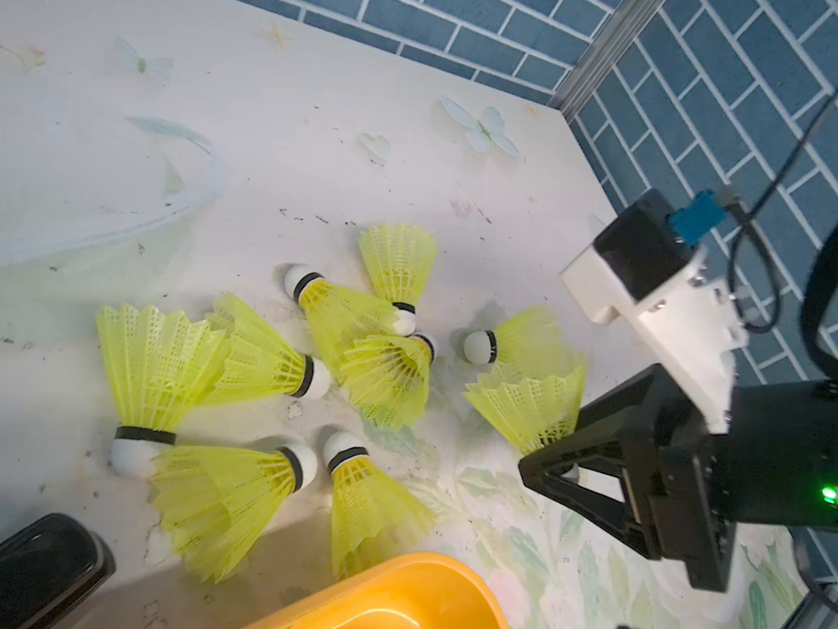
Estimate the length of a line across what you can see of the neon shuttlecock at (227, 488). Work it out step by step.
Actual size ≈ 5.4 cm
Edge pixels: (179, 446), (267, 523)
Apparent size = sqrt((267 - 179)^2 + (523 - 446)^2) = 117 px
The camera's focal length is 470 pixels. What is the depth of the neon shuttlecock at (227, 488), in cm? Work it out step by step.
Distance from the camera = focal length * actual size / apparent size = 470 * 5.4 / 117 = 21.7 cm
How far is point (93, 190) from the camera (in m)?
0.300
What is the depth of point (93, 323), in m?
0.267
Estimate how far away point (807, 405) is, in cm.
17.6
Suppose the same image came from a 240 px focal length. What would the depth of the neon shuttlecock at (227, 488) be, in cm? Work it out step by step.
Distance from the camera = focal length * actual size / apparent size = 240 * 5.4 / 117 = 11.1 cm
